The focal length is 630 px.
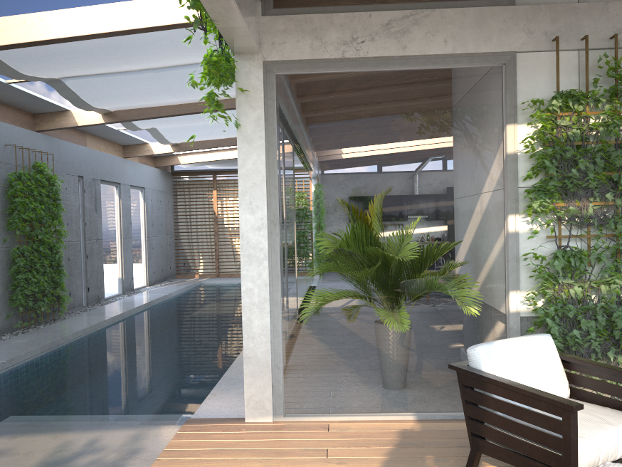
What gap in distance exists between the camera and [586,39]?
441cm

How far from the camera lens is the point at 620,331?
14.4 feet

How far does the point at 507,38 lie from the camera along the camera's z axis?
4.53 meters

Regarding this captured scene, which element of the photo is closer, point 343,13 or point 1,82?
point 343,13

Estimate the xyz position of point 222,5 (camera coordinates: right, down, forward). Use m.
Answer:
(-0.50, -1.29, 3.60)

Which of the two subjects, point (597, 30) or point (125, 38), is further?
point (125, 38)

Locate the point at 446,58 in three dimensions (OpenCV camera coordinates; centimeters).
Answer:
(98, -126, 457)

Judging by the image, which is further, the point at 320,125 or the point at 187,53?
the point at 187,53

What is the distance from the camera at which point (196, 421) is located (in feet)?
15.4

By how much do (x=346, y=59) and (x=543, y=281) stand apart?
2110 mm

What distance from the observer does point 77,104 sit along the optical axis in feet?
30.2

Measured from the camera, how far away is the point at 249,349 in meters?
4.65

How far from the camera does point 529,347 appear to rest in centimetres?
366

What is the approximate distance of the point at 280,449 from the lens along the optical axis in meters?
4.07

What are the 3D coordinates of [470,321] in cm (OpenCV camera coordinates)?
(117, 65, 463)

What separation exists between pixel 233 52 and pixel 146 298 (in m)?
9.44

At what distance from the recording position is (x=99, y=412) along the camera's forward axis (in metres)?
5.31

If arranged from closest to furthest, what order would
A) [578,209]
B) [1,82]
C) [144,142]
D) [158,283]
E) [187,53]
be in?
[578,209] → [187,53] → [1,82] → [144,142] → [158,283]

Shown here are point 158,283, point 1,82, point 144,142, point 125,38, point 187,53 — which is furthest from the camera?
point 158,283

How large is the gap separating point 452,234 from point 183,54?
13.5 ft

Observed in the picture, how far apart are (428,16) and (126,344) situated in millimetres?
5941

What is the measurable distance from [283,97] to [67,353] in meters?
4.99

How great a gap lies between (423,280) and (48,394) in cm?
374
